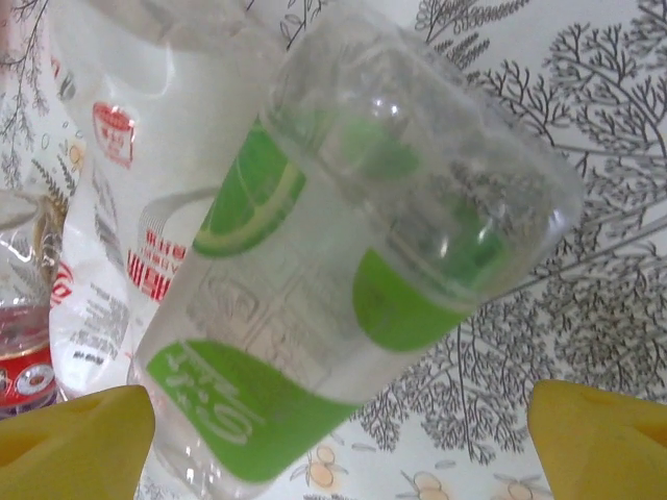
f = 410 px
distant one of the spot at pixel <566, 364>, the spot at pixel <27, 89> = The spot at pixel <27, 89>
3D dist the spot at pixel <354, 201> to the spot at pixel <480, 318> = 6 centimetres
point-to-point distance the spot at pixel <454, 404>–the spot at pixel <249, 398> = 7 centimetres
